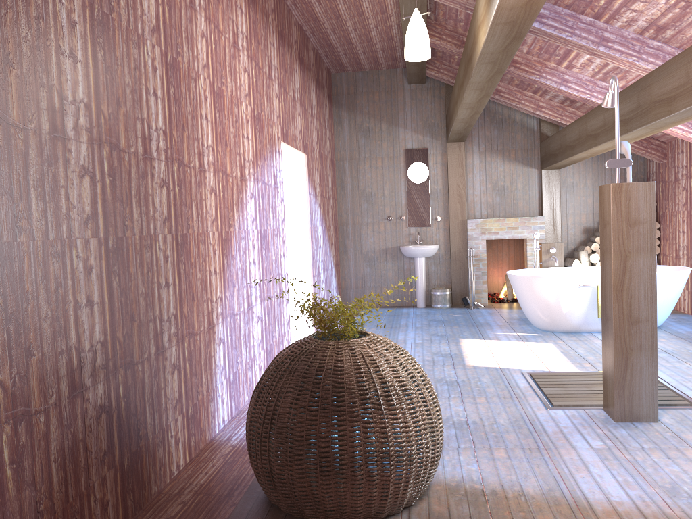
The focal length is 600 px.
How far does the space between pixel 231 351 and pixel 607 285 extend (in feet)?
8.31

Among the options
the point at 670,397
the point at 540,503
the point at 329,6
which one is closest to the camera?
the point at 540,503

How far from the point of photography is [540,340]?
6256 mm

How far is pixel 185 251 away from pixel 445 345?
352 cm

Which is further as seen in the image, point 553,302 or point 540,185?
point 540,185

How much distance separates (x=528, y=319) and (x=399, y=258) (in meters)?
2.73

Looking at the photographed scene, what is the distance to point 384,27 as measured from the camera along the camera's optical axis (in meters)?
7.16

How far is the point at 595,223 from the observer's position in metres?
8.89

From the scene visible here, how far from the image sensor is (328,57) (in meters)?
8.35

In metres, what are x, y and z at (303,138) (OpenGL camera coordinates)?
(-0.50, 1.39, -6.91)

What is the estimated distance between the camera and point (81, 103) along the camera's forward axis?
8.05ft

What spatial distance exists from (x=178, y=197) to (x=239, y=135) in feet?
4.34

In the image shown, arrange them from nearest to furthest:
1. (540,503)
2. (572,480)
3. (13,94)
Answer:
(13,94) → (540,503) → (572,480)

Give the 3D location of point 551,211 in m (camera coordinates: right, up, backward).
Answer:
(3.03, 0.70, -8.87)

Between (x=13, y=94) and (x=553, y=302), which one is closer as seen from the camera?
(x=13, y=94)

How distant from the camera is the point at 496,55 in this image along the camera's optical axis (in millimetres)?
4300

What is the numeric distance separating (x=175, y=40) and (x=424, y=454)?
261cm

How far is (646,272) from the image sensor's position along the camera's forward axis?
11.9ft

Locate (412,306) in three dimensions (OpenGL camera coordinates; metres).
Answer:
(1.02, -0.72, -9.22)

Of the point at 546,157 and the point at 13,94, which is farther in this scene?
the point at 546,157

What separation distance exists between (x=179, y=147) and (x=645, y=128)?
3754 mm

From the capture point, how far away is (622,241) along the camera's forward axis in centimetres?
365

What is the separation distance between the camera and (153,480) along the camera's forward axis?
2960 millimetres
